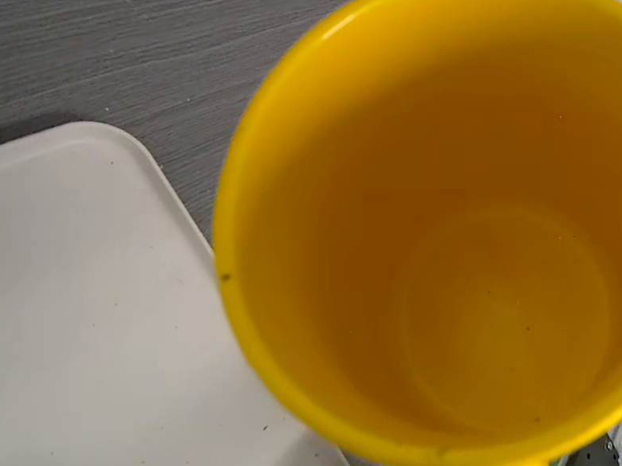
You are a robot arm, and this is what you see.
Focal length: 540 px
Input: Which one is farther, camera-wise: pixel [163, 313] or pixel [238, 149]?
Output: Pixel [163, 313].
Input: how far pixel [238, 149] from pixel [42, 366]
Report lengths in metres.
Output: Approx. 0.313 m.
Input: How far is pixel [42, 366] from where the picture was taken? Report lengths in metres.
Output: Approx. 0.364 m.
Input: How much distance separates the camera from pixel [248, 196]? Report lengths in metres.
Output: Approx. 0.092 m.
